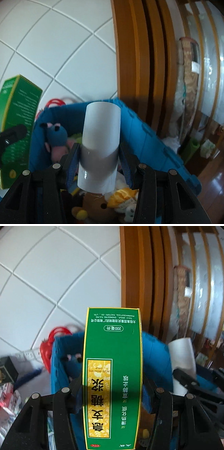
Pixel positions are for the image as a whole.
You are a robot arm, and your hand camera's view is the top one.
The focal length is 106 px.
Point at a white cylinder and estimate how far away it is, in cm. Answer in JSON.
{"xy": [101, 137], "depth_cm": 10.2}
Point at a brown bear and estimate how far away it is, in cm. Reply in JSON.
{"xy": [94, 203], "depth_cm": 21.0}
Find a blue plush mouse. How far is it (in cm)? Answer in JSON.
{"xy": [57, 134], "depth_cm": 41.8}
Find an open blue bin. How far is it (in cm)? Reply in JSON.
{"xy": [144, 137], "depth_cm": 30.6}
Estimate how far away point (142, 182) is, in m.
0.062
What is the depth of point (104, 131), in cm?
10.4
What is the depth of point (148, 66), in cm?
61.2
